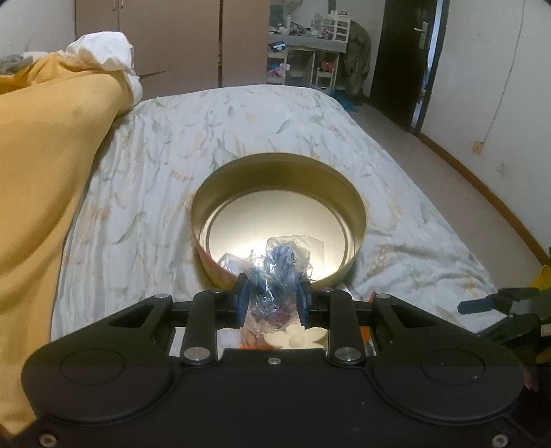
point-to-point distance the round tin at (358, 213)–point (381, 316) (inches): 14
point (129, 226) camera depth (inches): 16
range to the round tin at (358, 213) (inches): 16
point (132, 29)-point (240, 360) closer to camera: point (240, 360)
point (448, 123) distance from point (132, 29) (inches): 106
